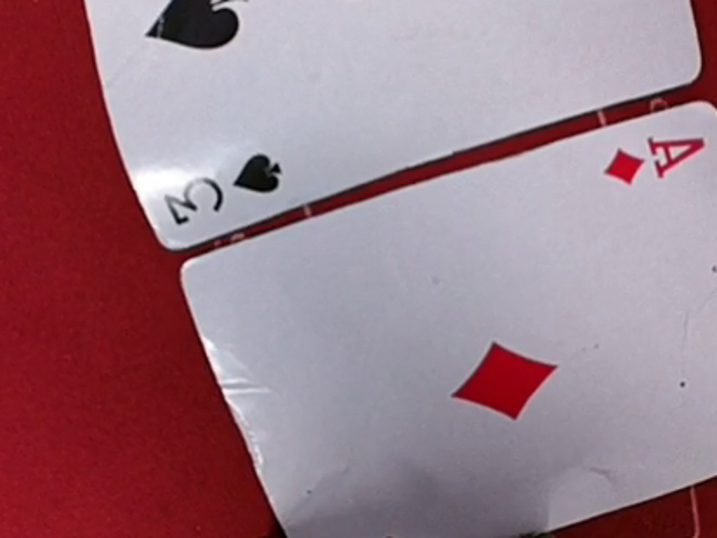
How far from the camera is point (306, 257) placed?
8.4 cm

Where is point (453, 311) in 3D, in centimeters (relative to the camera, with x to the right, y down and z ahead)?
(1.4, 0.6, 8.4)

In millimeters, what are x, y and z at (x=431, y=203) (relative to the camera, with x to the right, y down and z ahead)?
(10, -9, 81)

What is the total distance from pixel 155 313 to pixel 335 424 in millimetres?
33

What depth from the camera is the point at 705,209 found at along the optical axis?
0.078m

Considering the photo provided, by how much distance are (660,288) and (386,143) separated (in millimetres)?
46

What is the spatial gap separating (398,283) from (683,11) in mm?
58

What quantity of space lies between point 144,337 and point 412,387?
0.140 ft

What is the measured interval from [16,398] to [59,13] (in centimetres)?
6.8

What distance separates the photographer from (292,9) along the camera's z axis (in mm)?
76

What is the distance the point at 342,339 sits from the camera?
86 mm

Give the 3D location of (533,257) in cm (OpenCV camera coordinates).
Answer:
(2.5, -0.2, 8.1)

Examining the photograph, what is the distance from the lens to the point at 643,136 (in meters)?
0.076

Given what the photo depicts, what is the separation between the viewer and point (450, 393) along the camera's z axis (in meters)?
0.086

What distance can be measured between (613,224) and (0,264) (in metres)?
0.100

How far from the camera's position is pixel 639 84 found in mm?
75

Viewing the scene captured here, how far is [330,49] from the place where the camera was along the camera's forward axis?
7.7 cm

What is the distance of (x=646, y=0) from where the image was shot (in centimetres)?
7.1
